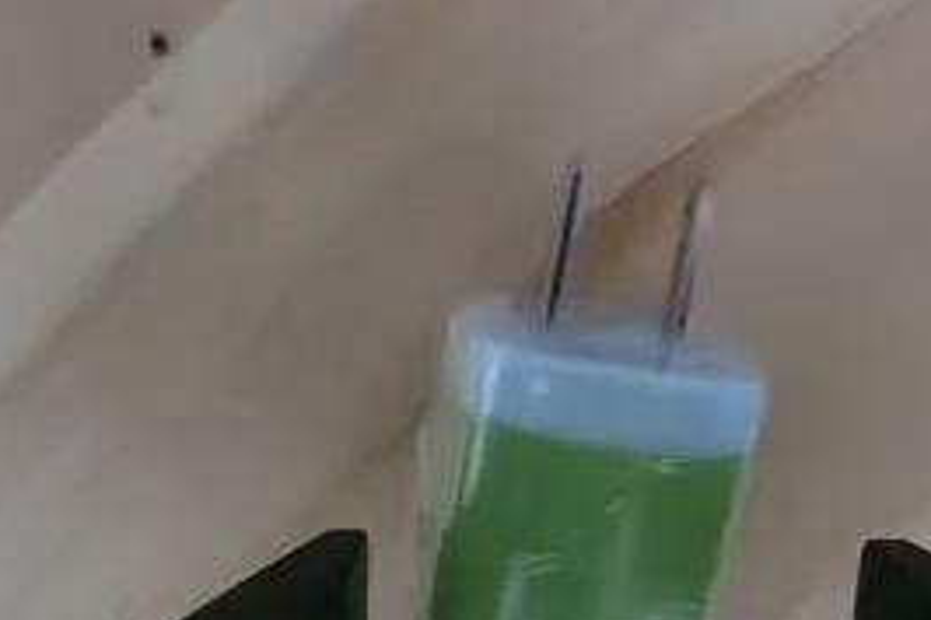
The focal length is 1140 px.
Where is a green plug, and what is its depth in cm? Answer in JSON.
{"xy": [593, 523], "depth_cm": 10.8}
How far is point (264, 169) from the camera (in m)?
0.12
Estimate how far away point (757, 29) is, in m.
0.12
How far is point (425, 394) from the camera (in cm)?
13.0
